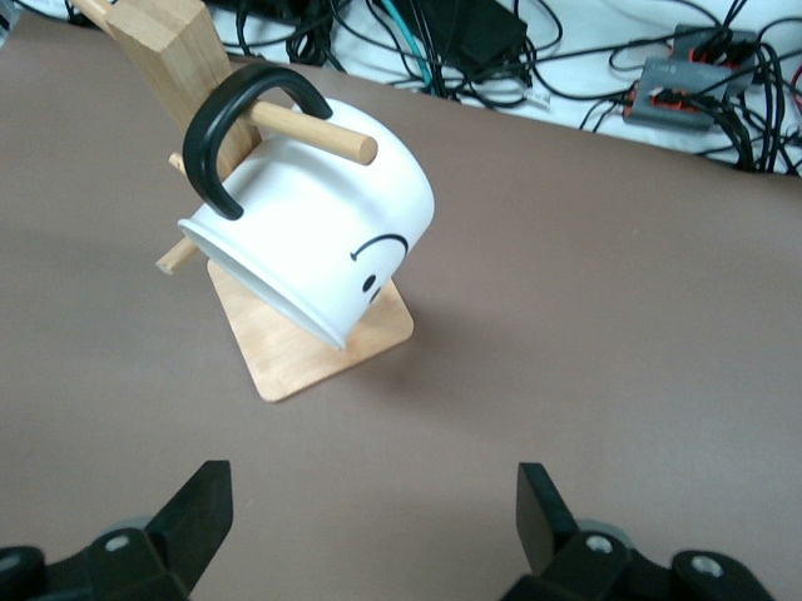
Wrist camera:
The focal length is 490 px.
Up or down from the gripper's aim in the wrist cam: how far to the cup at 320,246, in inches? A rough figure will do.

3in up

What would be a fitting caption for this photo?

White mug hanging on a wooden stand

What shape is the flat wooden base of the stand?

It is a flat rectangle with rounded corners.

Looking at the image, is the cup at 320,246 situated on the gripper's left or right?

left

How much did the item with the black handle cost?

Can't tell from the photo

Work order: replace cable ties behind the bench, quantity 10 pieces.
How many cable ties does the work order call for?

The work order calls for 10 pieces.

